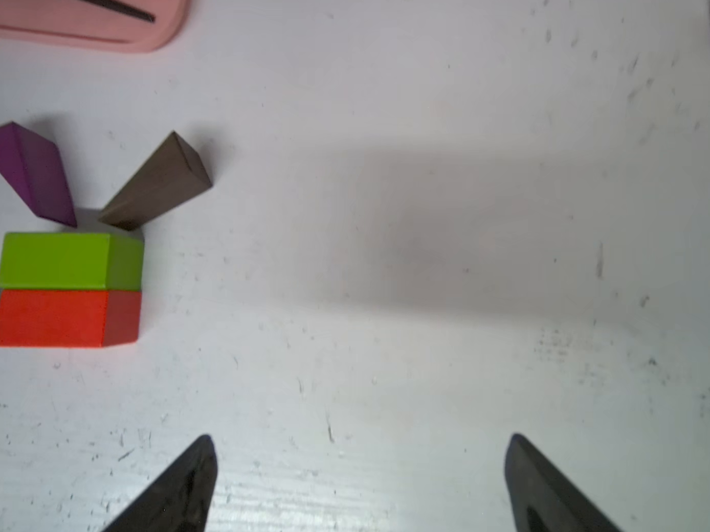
estimated width of the green brick: 2.9 centimeters
viewer distance to the green brick: 19.0 centimeters
